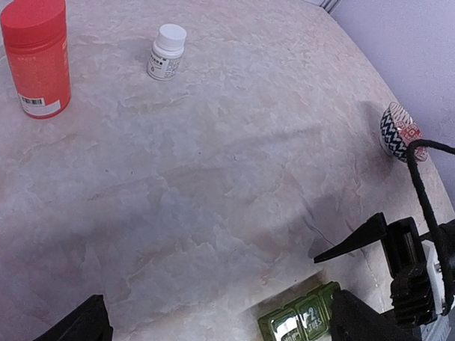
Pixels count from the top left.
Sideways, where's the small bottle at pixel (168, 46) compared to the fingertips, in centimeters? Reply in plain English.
The horizontal offset in the image from the tool tip to the small bottle at pixel (168, 46) is 4.8 centimeters left.
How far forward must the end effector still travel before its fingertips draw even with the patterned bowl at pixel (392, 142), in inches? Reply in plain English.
Depth-wise, along the approach, the patterned bowl at pixel (392, 142) lies in front of the fingers by 11.2 inches.
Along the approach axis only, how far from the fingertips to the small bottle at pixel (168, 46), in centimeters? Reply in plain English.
Measured along the approach axis, the fingertips are short of the small bottle at pixel (168, 46) by 20.8 centimeters.
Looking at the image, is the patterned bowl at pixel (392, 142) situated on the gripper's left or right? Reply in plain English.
The lateral correction needed for the patterned bowl at pixel (392, 142) is to the right.
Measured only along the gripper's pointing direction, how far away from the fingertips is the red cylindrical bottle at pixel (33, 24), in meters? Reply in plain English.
Depth-wise, along the approach, the red cylindrical bottle at pixel (33, 24) lies in front of the fingers by 0.093 meters.
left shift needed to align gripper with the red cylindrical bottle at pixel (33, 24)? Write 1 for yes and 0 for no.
1
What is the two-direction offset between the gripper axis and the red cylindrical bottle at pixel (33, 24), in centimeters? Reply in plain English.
To line the gripper up with the red cylindrical bottle at pixel (33, 24) in its own frame, it should move 12.0 centimeters left and 12.5 centimeters up.
